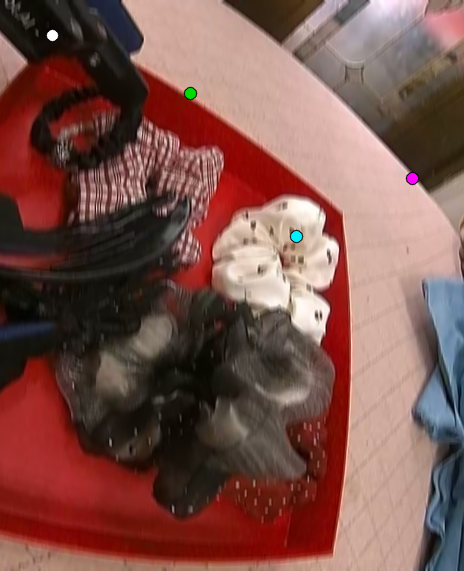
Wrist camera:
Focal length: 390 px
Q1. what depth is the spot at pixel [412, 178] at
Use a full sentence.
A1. Measured from the camera, the spot at pixel [412, 178] is 24.5 in away.

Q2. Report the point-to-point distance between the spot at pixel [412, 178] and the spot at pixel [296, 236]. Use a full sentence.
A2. The distance of the spot at pixel [412, 178] from the spot at pixel [296, 236] is about 20.1 in.

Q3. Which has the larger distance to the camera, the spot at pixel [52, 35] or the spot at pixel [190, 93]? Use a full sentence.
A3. Of the spot at pixel [52, 35] and the spot at pixel [190, 93], the one farther from the camera is the spot at pixel [190, 93].

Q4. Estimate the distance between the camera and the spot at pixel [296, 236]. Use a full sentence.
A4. By my estimate, the spot at pixel [296, 236] is 9.0 in from the camera.

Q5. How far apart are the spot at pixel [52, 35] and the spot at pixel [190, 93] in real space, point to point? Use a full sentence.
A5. Taking depth into account, the spot at pixel [52, 35] and the spot at pixel [190, 93] are 8.5 in apart.

